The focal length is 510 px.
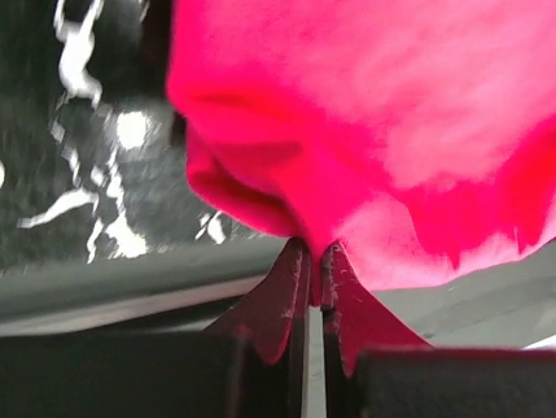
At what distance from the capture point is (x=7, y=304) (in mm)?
187

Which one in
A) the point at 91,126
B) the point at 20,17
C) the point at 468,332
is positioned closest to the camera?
the point at 20,17

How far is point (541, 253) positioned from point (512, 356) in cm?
35.2

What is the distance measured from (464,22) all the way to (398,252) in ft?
0.296

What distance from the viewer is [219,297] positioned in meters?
0.231

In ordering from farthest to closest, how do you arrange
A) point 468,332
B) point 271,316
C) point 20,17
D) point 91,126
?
1. point 468,332
2. point 91,126
3. point 20,17
4. point 271,316

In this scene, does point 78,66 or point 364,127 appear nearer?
point 78,66

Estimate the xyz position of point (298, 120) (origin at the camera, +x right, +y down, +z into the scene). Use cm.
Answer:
(0.7, -3.0, 17.0)

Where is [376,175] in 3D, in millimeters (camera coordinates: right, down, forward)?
(39, -13, 198)

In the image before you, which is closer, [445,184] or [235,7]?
[235,7]

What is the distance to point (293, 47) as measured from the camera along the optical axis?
6.37 inches

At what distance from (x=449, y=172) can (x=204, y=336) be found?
0.676ft

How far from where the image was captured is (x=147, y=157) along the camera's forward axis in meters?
0.176

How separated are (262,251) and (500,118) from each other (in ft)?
0.406

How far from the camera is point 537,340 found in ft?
1.386

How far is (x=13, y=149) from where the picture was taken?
157 millimetres

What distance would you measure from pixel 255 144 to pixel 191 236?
6.0 cm

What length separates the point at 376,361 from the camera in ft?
0.109

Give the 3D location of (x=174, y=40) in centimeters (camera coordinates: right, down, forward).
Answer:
(-3.0, -5.0, 15.0)

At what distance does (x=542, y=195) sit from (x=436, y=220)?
6.1cm

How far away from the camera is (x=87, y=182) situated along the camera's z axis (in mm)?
172

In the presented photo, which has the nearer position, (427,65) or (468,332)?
(427,65)

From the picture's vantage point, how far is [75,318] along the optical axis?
20.3 centimetres
